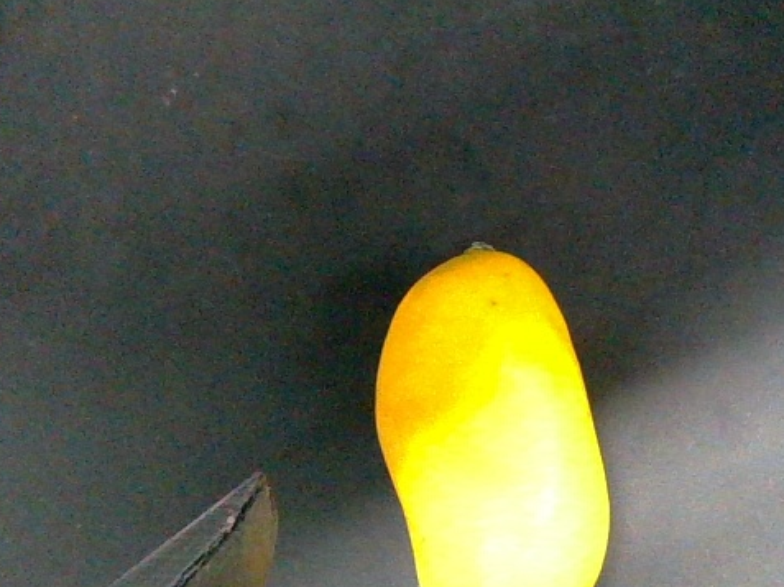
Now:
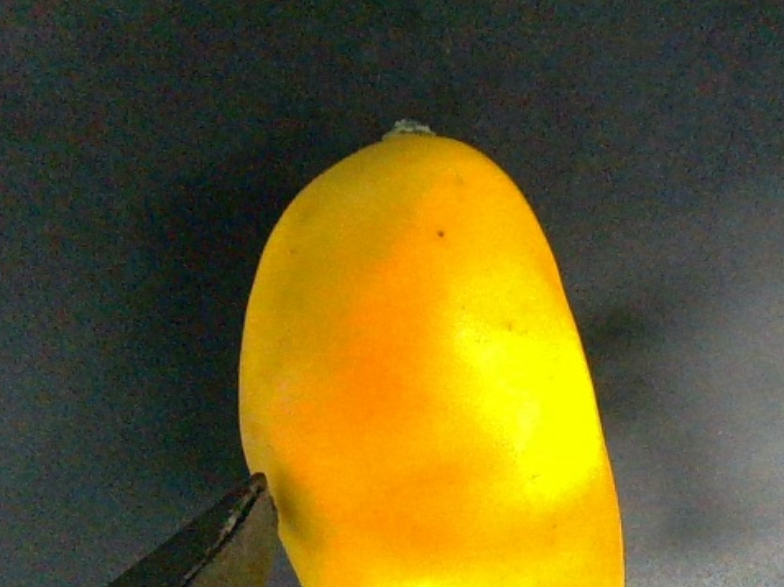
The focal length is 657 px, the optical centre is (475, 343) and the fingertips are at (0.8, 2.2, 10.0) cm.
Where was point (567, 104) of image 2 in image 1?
[587, 232]
